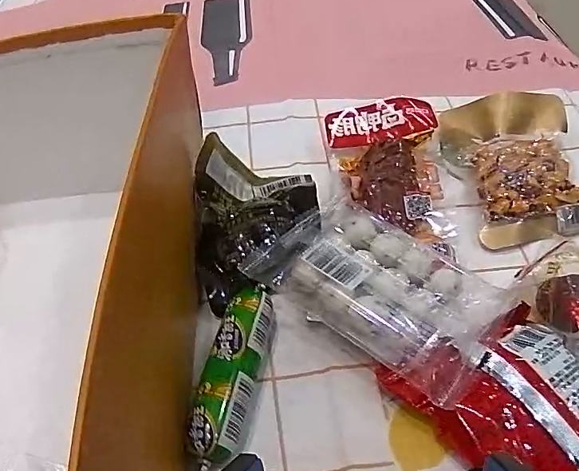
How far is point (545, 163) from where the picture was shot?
1.062 feet

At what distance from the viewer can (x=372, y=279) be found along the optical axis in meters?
0.259

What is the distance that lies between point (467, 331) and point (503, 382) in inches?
1.12

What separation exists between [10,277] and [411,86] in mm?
294

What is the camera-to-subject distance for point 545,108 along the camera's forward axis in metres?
0.354

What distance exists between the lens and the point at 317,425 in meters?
0.240

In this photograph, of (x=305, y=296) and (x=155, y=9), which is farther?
(x=155, y=9)

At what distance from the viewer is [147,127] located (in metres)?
0.203

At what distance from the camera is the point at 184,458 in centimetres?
21.4

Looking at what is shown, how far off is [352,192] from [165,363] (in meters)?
0.147

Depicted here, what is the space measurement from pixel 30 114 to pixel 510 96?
283 mm

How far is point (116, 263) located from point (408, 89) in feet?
0.999

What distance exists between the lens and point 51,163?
1.068ft

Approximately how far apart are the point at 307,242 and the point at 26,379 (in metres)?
0.151

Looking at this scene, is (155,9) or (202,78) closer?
(202,78)

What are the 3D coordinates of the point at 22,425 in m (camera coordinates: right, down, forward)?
(-0.126, 0.082, 0.247)

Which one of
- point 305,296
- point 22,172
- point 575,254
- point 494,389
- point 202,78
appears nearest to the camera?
point 494,389

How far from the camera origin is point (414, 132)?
0.337m

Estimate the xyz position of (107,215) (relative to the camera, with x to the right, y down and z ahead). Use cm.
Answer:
(-10.4, -1.4, 33.2)

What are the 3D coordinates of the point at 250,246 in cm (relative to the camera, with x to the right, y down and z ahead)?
(-1.8, 0.5, 28.0)

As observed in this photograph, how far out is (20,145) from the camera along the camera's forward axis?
1.039 ft

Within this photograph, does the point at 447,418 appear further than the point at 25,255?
No

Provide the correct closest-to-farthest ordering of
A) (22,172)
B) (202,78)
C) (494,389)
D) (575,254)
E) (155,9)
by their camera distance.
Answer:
(494,389) < (575,254) < (22,172) < (202,78) < (155,9)
